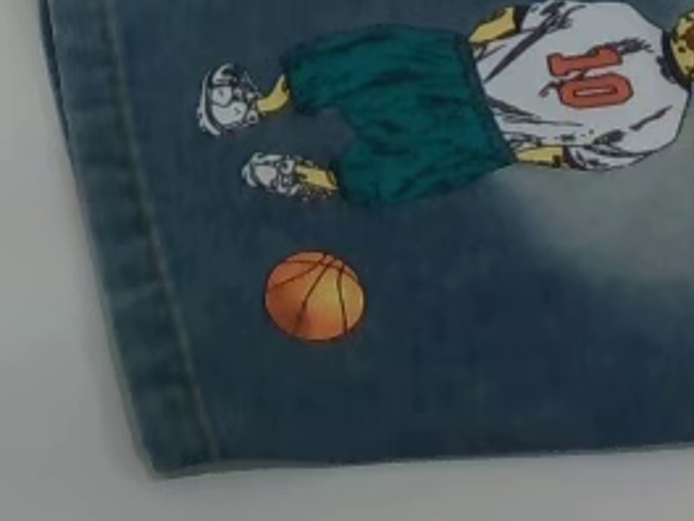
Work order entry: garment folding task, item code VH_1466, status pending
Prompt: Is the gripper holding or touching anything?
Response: No gripper is visible in view

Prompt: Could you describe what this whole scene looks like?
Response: A piece of blue denim clothing lies flat on a plain pale surface. It is decorated with a cartoon-like figure in a sports outfit, lying sideways in the view, and a ball below it. The lighting is rather dim and the image is a little blurry.

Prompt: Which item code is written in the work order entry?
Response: The item code is VH_1466.

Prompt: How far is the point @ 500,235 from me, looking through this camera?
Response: 17.8 inches

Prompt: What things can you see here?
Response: Printed denim garment, pale surface

